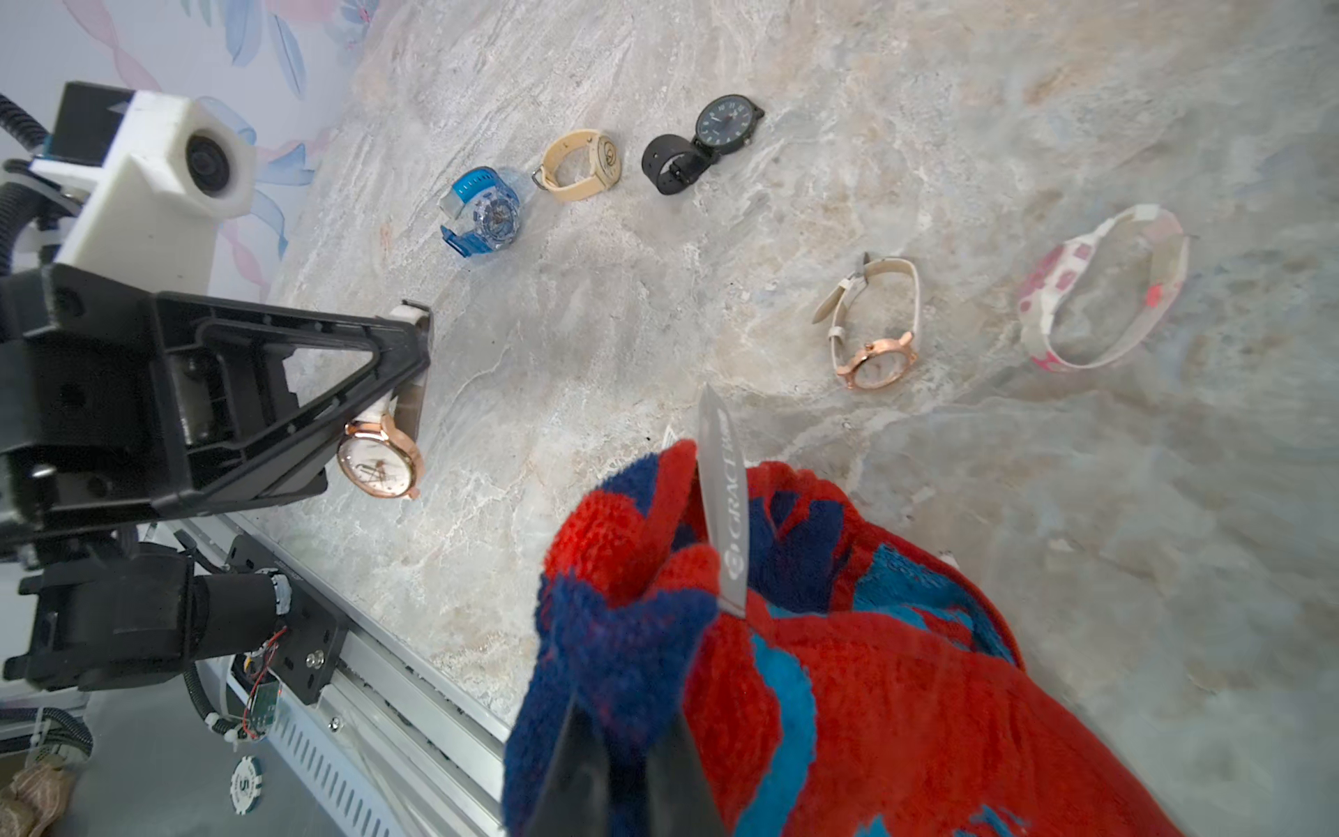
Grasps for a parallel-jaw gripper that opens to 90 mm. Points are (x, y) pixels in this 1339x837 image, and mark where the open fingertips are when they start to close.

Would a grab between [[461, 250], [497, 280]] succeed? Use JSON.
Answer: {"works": false, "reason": "finger_hits_object"}

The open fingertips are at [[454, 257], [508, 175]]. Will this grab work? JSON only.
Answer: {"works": true}

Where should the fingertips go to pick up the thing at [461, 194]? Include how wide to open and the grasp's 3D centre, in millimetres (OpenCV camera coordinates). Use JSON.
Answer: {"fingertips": [[448, 258], [512, 172]], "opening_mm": 90, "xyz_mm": [-141, -166, 414]}

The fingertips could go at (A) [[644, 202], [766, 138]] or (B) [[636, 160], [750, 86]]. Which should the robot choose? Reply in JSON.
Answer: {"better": "A", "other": "slips"}

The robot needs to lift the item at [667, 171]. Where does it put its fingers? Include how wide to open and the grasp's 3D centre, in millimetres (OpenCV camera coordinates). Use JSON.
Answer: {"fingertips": [[645, 186], [755, 147]], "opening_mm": 79, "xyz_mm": [39, -160, 322]}

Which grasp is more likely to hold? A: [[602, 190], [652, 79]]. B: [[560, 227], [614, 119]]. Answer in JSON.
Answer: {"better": "B", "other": "finger_hits_object"}

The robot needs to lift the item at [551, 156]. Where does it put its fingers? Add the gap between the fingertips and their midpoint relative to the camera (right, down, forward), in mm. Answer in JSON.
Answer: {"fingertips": [[560, 214], [599, 127]], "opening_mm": 73, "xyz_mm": [-48, -183, 373]}

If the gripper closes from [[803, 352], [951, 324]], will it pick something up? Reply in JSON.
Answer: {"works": true}

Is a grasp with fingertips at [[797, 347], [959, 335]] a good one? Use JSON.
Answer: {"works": true}

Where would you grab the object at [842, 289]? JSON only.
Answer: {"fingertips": [[791, 386], [944, 285]]}

